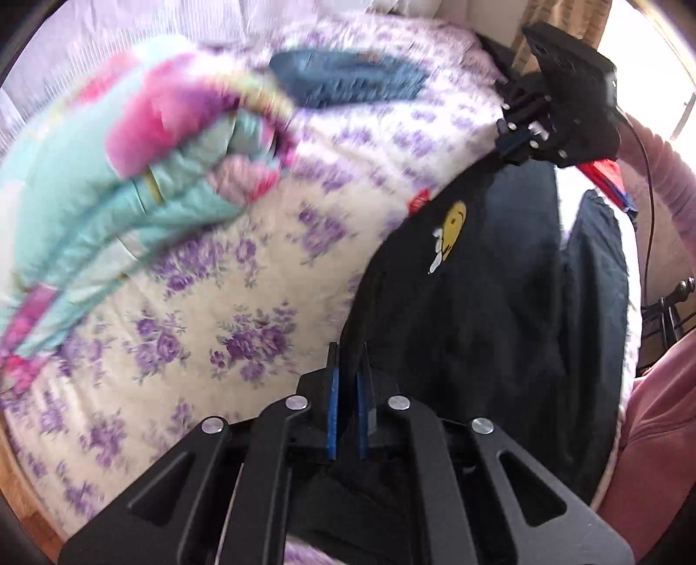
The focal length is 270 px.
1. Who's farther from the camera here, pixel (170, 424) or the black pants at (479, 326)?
the black pants at (479, 326)
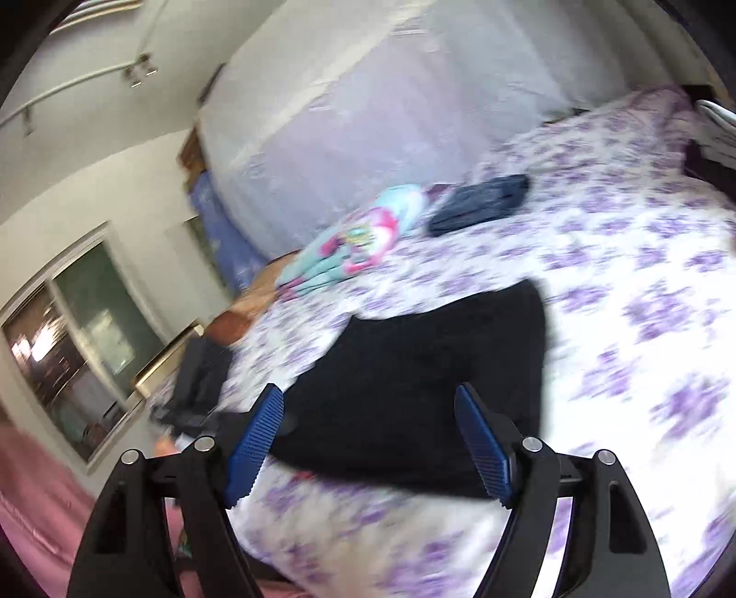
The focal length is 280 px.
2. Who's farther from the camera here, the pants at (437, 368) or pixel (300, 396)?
pixel (300, 396)
